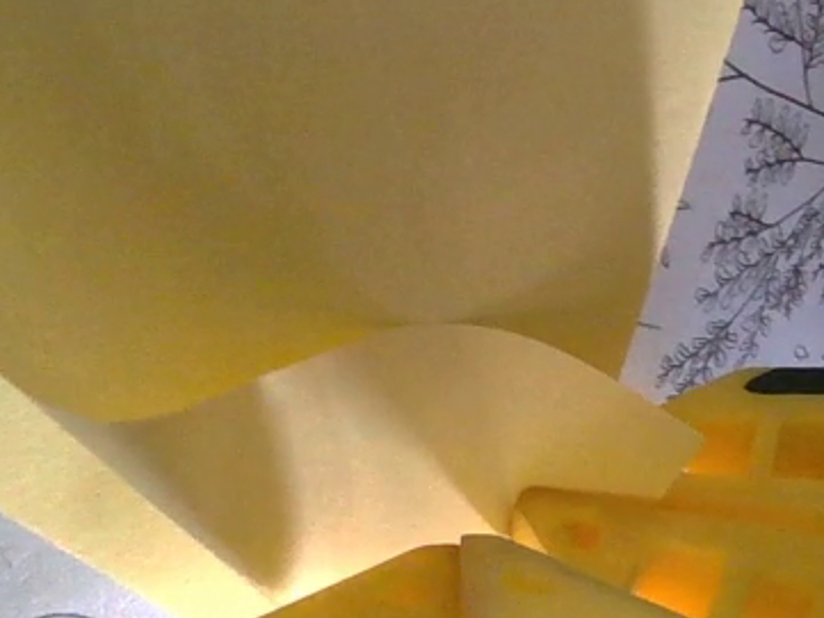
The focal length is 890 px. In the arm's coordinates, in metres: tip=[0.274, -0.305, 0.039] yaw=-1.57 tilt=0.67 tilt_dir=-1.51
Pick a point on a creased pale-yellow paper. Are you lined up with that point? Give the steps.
Creased pale-yellow paper: pixel (279, 46)
Spot straight below the gripper: (354, 487)
Offset right in the image ≈ -0.005 m
Offset up in the image ≈ 0.054 m
Image right, in the arm's axes = (cos(yaw), sin(yaw)) = (cos(-1.57), sin(-1.57)) = (0.001, -1.000)
Image up, in the arm's axes = (-sin(yaw), cos(yaw)) = (1.000, 0.001)
Move = offset right × image right + offset up × image up = -0.005 × (0.001, -1.000) + 0.054 × (1.000, 0.001) = (0.054, 0.005) m
New position = tip + move = (0.274, -0.305) + (0.054, 0.005) = (0.328, -0.300) m
Length of the move = √(0.054² + 0.005²) = 0.054 m
Lined up (within 0.02 m)? 0.054 ≥ 0.02, so no
